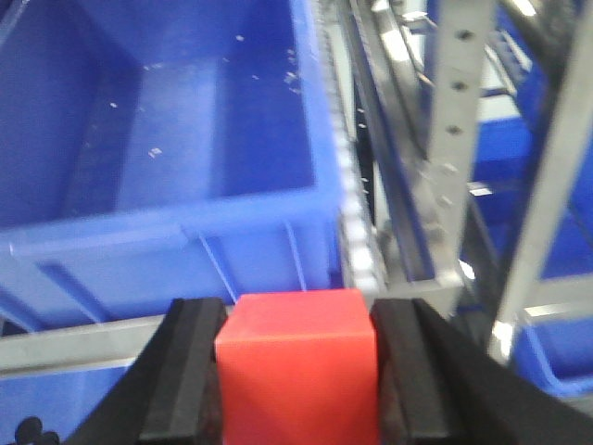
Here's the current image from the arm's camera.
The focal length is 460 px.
> Camera-wise, pixel <413, 64> or the red block, which is closer?
the red block
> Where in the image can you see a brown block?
not in this picture
